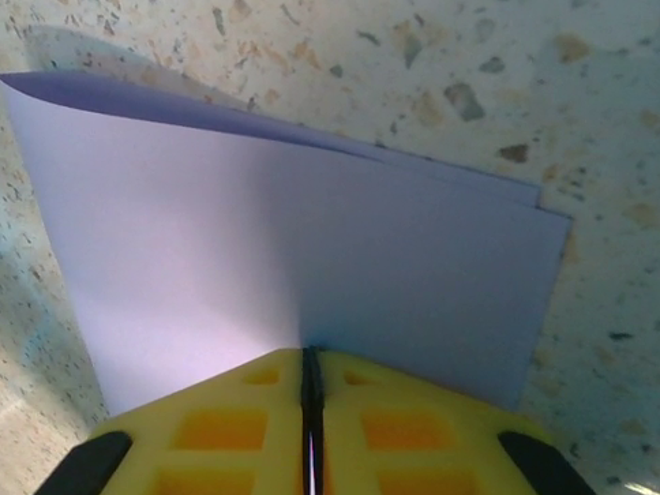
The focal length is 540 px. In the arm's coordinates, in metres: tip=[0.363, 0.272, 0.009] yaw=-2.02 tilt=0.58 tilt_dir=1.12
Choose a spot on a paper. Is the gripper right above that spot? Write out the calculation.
Paper: at (222, 236)
Spot straight below the gripper: (316, 370)
Offset right in the image ~ -0.016 m
Offset up in the image ~ 0.024 m
Image right, in the arm's axes = (cos(yaw), sin(yaw)) = (cos(-2.02), sin(-2.02)) = (-0.434, -0.901)
Image up, in the arm's axes = (-sin(yaw), cos(yaw)) = (0.901, -0.434)
Move = offset right * image right + offset up * image up = -0.016 * (-0.434, -0.901) + 0.024 * (0.901, -0.434) = (0.029, 0.004) m
New position = tip + move = (0.363, 0.272) + (0.029, 0.004) = (0.392, 0.276) m
Distance to move = sqrt(0.029**2 + 0.004**2) = 0.029 m
Lined up (within 0.02 m)? 0.029 >= 0.02, so no
